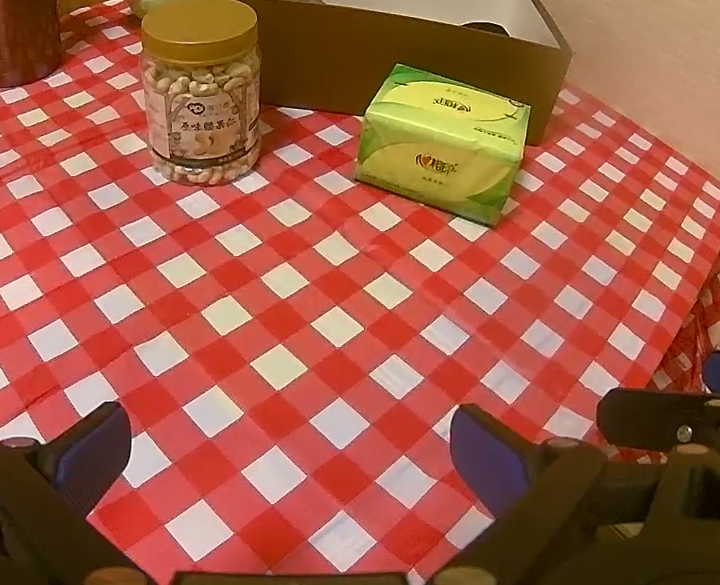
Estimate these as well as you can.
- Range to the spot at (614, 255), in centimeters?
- ~52.0 centimeters
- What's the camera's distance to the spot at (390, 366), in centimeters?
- ~40.2 centimeters
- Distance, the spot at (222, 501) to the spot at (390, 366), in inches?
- ~5.8 inches
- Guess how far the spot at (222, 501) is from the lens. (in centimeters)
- ~31.5 centimeters
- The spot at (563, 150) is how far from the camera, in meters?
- ~0.627 meters
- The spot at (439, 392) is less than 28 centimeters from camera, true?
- no
